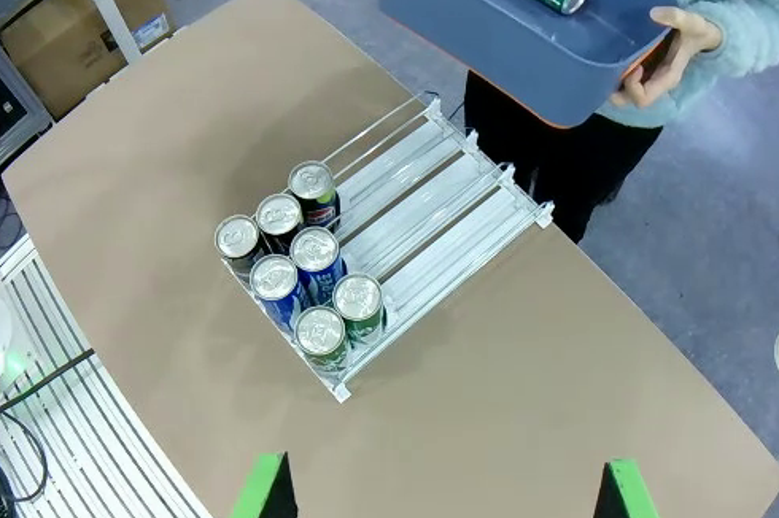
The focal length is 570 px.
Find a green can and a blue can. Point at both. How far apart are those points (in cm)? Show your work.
Green can: pixel (358, 297), depth: about 58.6 cm
Blue can: pixel (315, 253), depth: about 59.6 cm
Gap in the image plane: about 6.7 cm
Depth gap = 59.6 - 58.6 = 1.0 cm
Total distance = sqrt(gap in the image plane^2 + depth gap^2) = sqrt(6.7^2 + 1.0^2) = 6.8 cm
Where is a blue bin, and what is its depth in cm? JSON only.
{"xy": [555, 62], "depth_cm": 47.7}
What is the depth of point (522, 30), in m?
0.470
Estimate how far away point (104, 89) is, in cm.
80.7
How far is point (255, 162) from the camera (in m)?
0.781
